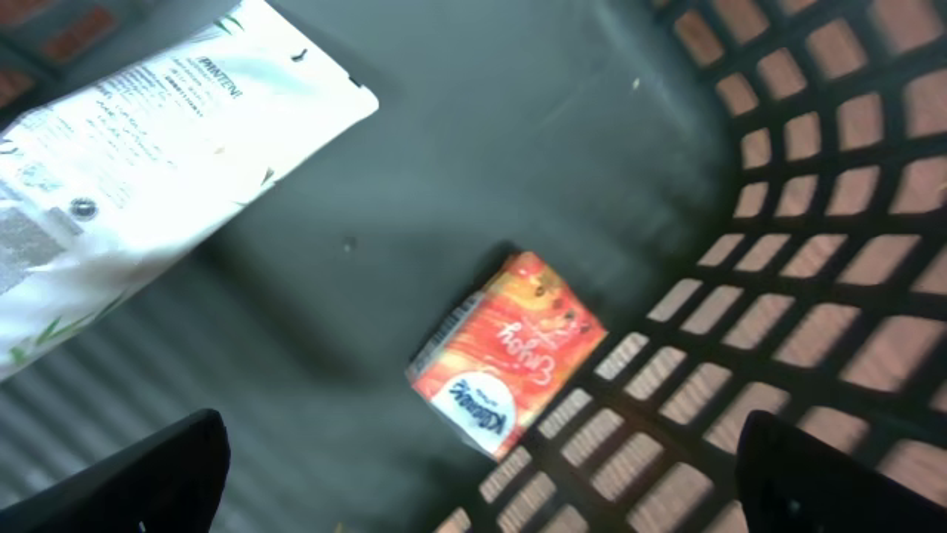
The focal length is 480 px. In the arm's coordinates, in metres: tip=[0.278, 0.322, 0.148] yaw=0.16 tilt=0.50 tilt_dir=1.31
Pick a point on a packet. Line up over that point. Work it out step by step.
Packet: pixel (500, 356)
Spot straight below the gripper: (413, 341)
Error right in the picture ≈ 0.034 m
Error up in the picture ≈ -0.003 m
Picture right, in the arm's axes = (cos(yaw), sin(yaw)) = (cos(0.16), sin(0.16)) = (0.987, 0.159)
Picture up, in the arm's axes = (-sin(yaw), cos(yaw)) = (-0.159, 0.987)
Move = error right × picture right + error up × picture up = 0.034 × (0.987, 0.159) + (-0.003) × (-0.159, 0.987) = (0.034, 0.002) m
Goal = tip + move = (0.278, 0.322) + (0.034, 0.002) = (0.312, 0.324) m
Length of the move = √(0.034² + 0.002²) = 0.034 m
Already lined up (within 0.02 m)? 0.034 ≥ 0.02, so no
